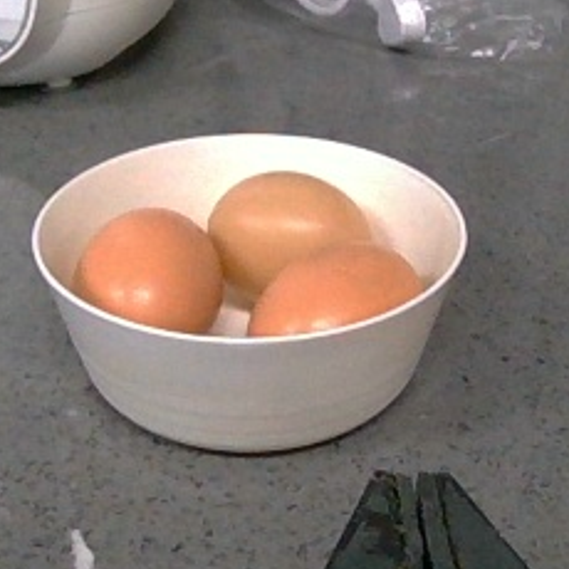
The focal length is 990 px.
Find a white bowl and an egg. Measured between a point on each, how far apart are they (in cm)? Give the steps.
White bowl: at (233, 392), depth ≈ 23.8 cm
Egg: at (149, 265), depth ≈ 26.8 cm
Difference in the image plane ≈ 4.0 cm
Depth difference = 26.8 - 23.8 = 3.0 cm
Straight-line distance = sqrt(difference in the image plane^2 + depth difference^2) = sqrt(4.0^2 + 3.0^2) = 5.0 cm
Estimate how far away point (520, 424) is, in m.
0.276
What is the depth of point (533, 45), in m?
0.551
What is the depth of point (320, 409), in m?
0.249
